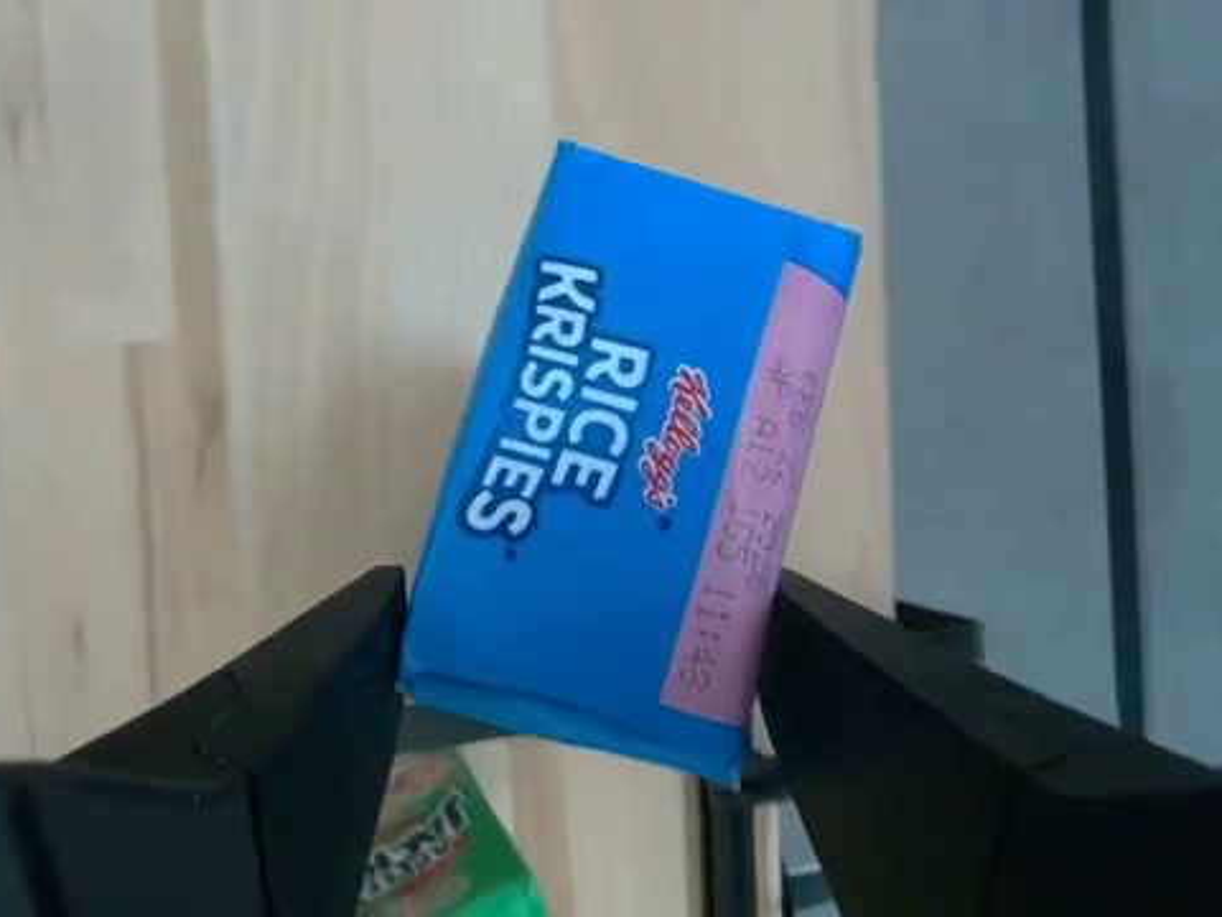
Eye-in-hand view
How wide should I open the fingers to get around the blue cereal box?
4.1cm.
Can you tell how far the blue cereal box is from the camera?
9.9cm.
